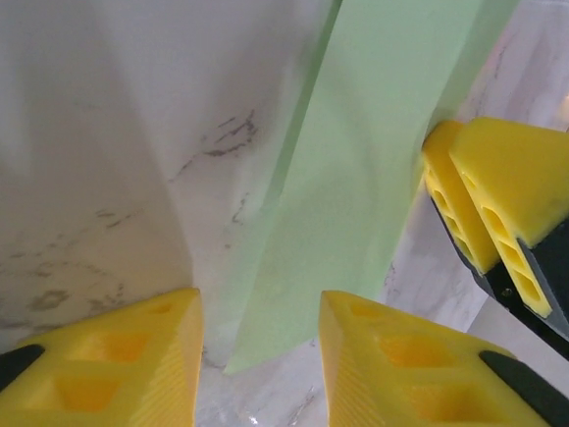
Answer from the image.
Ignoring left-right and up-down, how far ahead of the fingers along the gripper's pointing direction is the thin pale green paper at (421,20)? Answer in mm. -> 51
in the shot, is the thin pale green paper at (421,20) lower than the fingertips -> No
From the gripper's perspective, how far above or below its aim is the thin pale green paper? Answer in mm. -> up by 61
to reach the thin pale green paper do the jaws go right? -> Yes
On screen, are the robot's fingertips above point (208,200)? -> No
